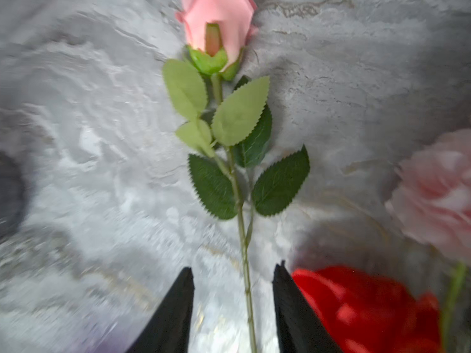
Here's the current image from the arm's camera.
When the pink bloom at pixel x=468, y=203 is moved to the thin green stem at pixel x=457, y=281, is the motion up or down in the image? down
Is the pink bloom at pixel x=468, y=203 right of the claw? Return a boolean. true
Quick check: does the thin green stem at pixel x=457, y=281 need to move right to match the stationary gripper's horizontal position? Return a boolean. false
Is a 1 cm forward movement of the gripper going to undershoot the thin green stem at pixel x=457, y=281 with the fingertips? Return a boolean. true
